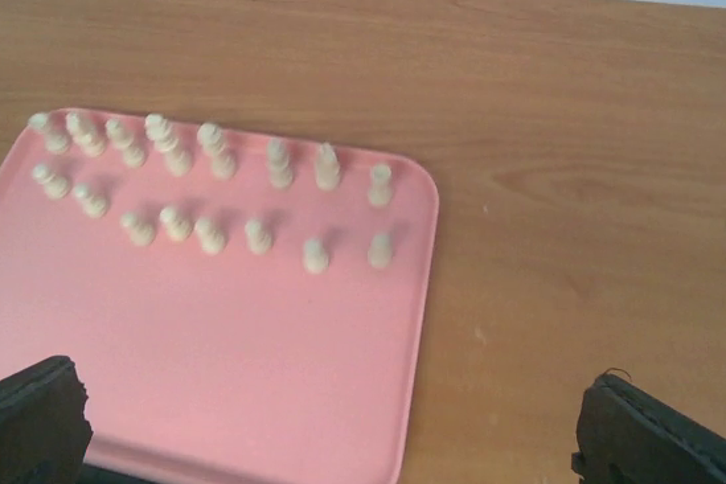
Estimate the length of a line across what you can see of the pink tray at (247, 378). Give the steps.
Physical size ~ 23.2 cm
Edges: (141, 476), (194, 125)
Size in the image = sqrt((194 - 141)**2 + (476 - 125)**2) = 355 px
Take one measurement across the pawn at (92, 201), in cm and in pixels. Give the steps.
Physical size ~ 2.6 cm
Edges: (76, 185), (104, 213)
Size in the image = sqrt((104 - 76)**2 + (213 - 185)**2) = 40 px
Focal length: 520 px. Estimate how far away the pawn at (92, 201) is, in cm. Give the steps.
Distance from the camera = focal length * physical size / size in the image = 520 * 2.6 / 40 = 33.8 cm
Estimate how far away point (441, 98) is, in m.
0.393
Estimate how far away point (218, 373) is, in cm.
30.3
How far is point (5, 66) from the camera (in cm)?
43.4
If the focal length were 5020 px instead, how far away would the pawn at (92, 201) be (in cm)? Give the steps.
Distance from the camera = focal length * physical size / size in the image = 5020 * 2.6 / 40 = 326.3 cm
